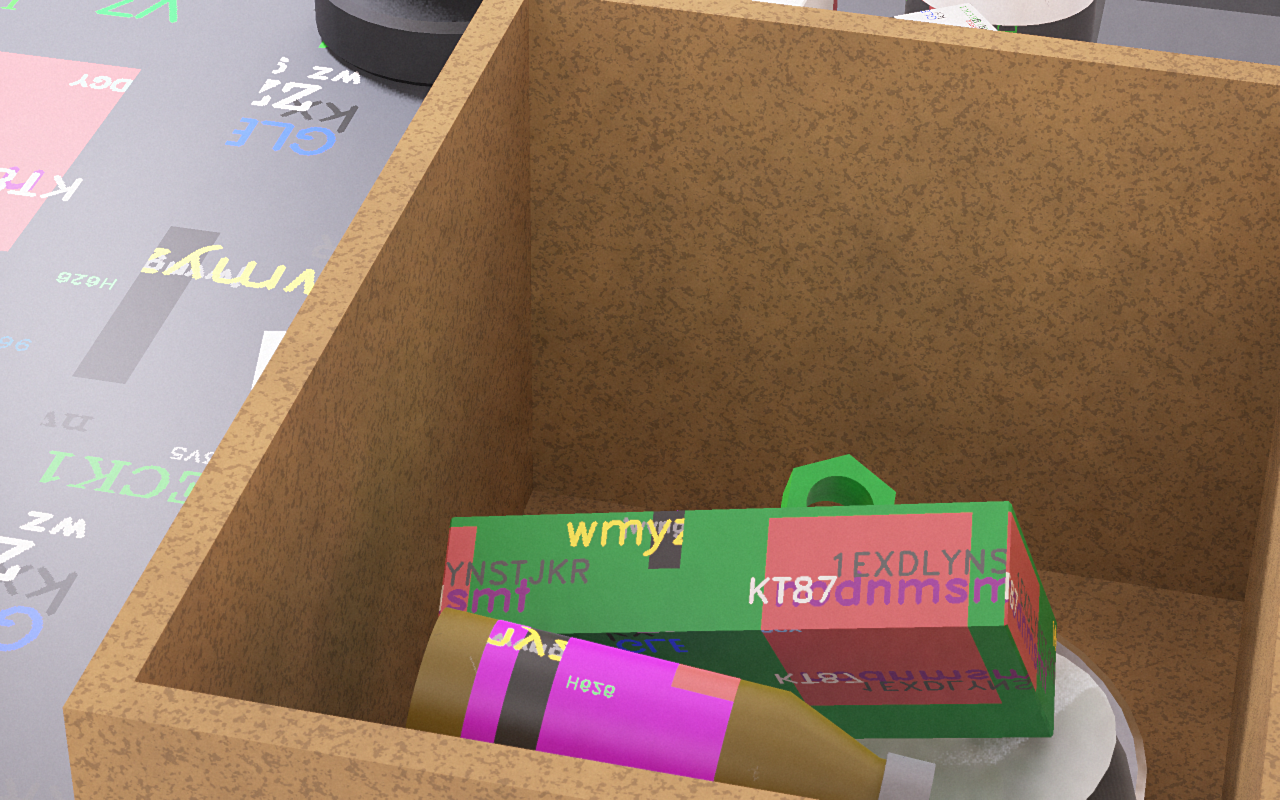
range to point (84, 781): 29.2 inches.
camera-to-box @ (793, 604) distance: 33.3 inches.
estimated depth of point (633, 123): 41.5 inches.
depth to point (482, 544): 34.7 inches.
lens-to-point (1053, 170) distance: 40.4 inches.
